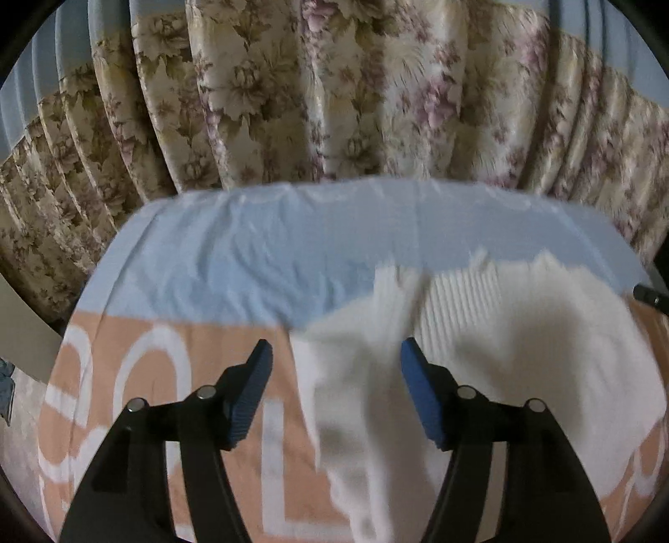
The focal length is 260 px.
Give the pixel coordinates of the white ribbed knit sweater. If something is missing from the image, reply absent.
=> (x=481, y=346)
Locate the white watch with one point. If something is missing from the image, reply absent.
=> absent
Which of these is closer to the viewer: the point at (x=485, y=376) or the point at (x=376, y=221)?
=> point at (x=485, y=376)
